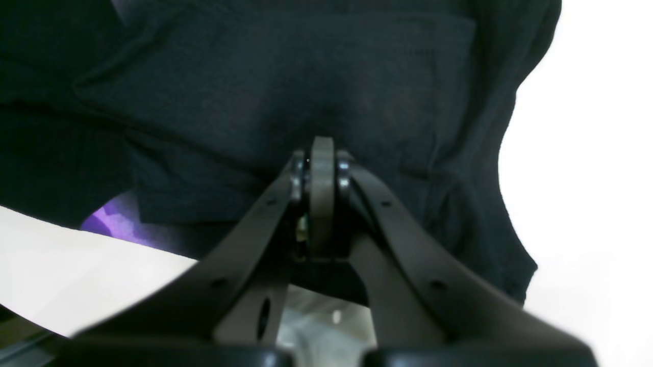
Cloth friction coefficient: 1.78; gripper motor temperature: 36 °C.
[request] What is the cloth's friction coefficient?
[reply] The cloth's friction coefficient is 1.78.
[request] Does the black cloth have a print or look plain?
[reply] Mostly plain, with visible seams or edges
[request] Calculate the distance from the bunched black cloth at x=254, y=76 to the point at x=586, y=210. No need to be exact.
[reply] 10 inches
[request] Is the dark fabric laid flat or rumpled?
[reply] Rumpled, with overlapping folds
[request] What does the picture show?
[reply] A dark gripper reaches over a rumpled black cloth on a white surface, with a bit of purple showing at the left.
